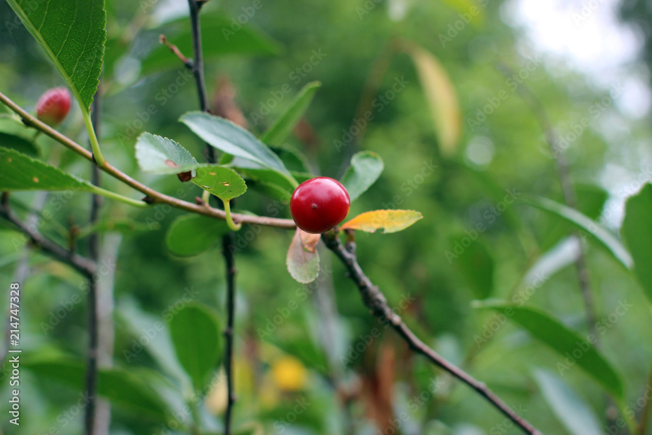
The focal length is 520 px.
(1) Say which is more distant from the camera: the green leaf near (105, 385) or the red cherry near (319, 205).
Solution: the green leaf
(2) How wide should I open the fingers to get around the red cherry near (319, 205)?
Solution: 0.013 m
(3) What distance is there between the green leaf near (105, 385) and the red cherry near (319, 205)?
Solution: 0.130 m
